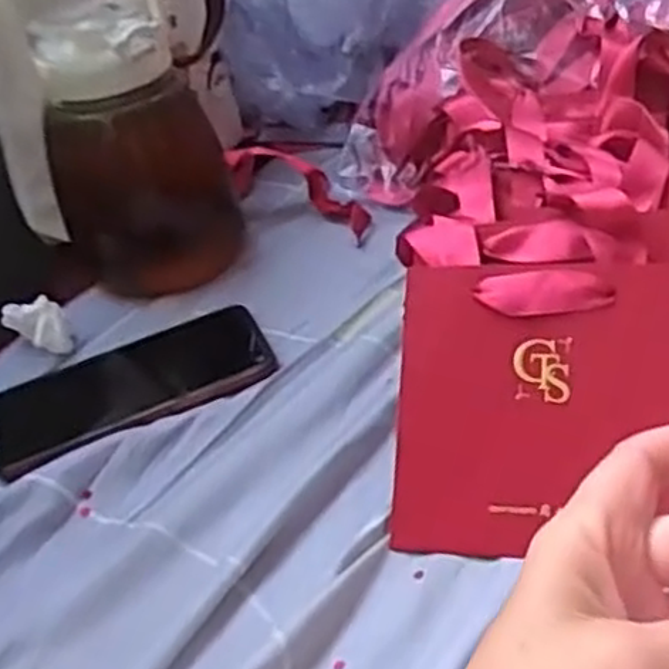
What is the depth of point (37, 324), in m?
0.577
